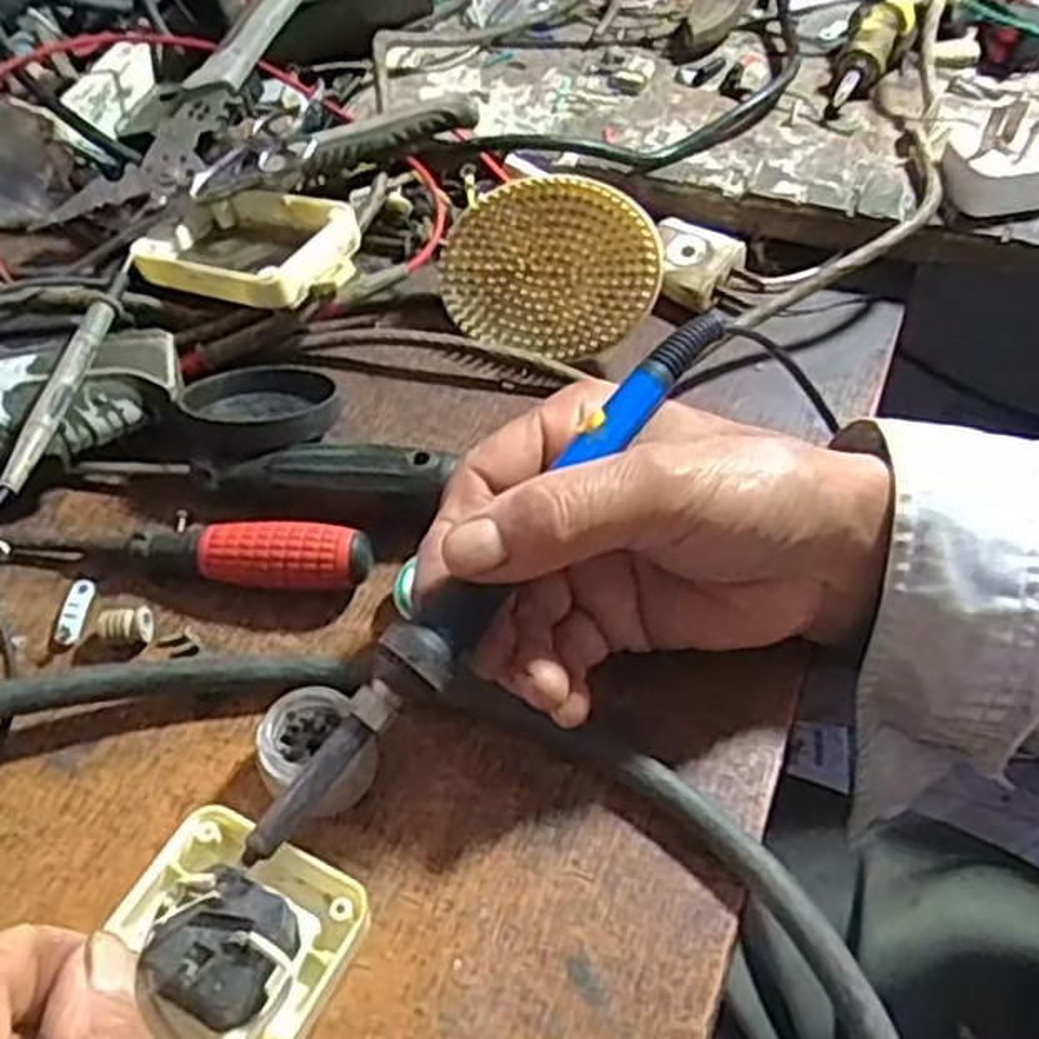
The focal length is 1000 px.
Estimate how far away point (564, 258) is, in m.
0.418
